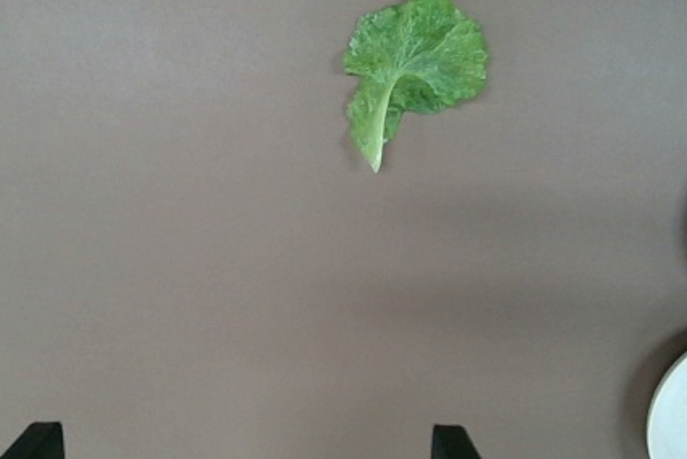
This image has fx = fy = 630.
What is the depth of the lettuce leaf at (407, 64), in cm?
58.0
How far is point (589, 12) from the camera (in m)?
0.581
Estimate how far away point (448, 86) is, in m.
0.583
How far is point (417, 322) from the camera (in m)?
0.644
